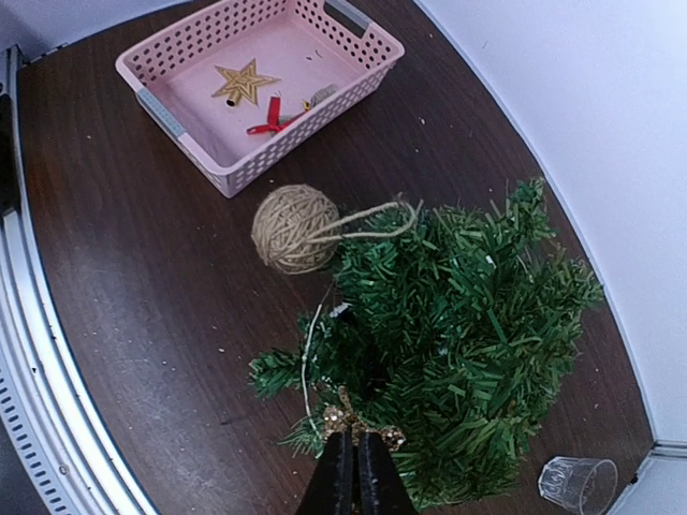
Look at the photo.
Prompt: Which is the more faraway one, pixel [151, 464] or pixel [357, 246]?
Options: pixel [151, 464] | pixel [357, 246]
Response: pixel [151, 464]

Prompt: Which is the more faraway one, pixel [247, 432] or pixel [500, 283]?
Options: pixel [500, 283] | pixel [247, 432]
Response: pixel [247, 432]

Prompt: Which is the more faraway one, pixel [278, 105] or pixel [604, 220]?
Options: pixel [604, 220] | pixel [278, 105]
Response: pixel [604, 220]

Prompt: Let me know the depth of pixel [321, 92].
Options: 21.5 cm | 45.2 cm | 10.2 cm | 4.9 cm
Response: 45.2 cm

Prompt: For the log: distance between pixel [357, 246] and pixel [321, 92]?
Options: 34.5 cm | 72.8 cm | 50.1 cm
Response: 34.5 cm

